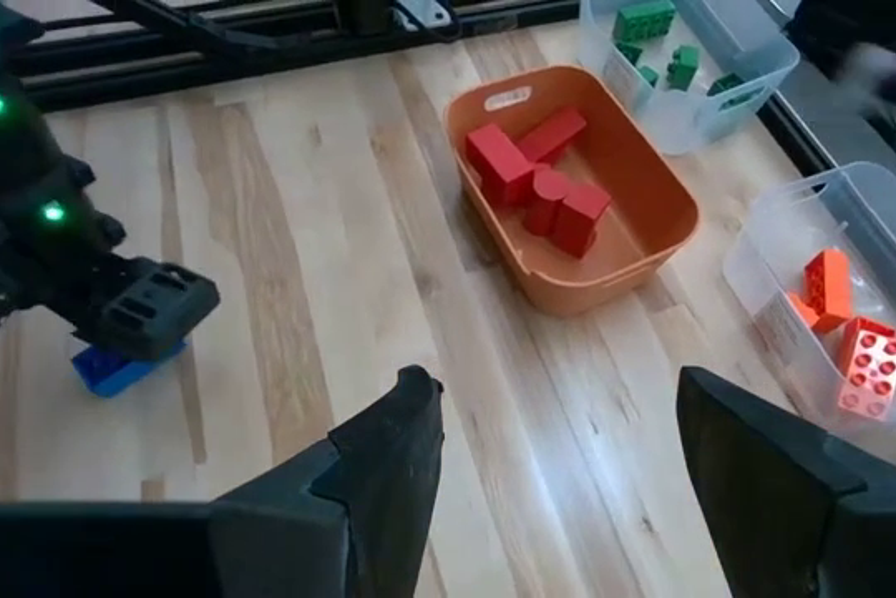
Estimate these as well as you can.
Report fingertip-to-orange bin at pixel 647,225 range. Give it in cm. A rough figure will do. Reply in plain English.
Measured at the fingertips, my distance to the orange bin at pixel 647,225 is 39 centimeters.
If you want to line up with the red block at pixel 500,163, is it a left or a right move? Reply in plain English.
To reach the red block at pixel 500,163, the hand has to go left.
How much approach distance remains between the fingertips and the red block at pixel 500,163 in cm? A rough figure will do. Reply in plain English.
Only counting the approach direction, the red block at pixel 500,163 is forward of the fingertip plane by 37 centimeters.
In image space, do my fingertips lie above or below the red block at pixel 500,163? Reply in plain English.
The fingertips appear below the red block at pixel 500,163 in the shot.
